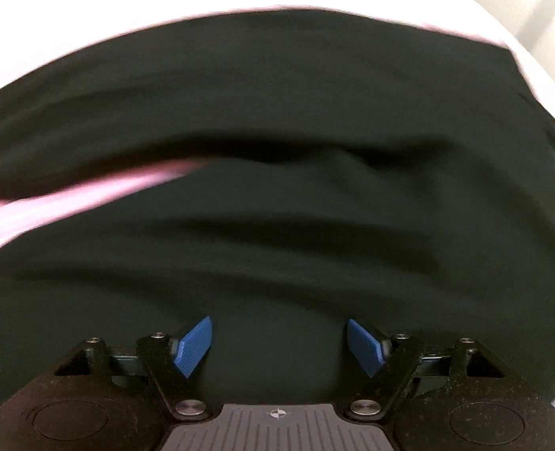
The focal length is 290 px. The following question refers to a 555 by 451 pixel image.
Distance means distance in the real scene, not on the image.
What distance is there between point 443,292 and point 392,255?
4.0 centimetres

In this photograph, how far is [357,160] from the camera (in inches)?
7.30

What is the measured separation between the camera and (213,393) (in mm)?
129

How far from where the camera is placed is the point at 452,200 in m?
0.175

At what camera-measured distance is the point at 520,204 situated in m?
0.184

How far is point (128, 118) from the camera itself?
0.657ft

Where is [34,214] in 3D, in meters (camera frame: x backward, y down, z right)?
(-0.167, -0.013, -0.183)

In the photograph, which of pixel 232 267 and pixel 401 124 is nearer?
pixel 232 267

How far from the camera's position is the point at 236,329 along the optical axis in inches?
5.58

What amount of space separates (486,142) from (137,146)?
289 mm

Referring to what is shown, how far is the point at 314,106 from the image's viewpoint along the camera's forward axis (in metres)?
0.206

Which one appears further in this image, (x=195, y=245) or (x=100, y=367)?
(x=195, y=245)

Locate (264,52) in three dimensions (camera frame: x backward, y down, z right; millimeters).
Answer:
(-239, -160, -11)

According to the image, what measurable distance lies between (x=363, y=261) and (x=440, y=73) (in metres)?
0.244

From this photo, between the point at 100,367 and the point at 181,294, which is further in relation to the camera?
the point at 181,294

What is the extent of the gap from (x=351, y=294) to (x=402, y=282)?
0.103 ft

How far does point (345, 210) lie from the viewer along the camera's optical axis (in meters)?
0.166

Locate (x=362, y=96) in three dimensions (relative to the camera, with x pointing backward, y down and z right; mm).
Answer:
(-218, -106, 69)

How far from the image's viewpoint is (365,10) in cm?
30.6

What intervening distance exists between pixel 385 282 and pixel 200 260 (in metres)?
0.101

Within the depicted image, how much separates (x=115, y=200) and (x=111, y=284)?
55 millimetres

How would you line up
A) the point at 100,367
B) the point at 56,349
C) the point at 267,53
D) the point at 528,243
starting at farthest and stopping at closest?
the point at 267,53
the point at 528,243
the point at 56,349
the point at 100,367

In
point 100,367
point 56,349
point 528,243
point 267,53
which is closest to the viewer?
point 100,367
